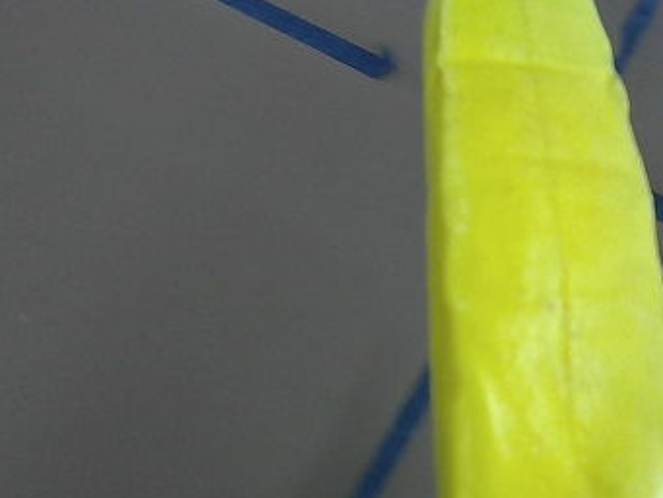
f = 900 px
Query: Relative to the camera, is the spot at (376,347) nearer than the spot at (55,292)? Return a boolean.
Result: True
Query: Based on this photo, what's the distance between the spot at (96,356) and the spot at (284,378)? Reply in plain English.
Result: 9 cm
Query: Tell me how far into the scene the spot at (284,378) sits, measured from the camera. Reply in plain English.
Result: It's about 39 cm away.
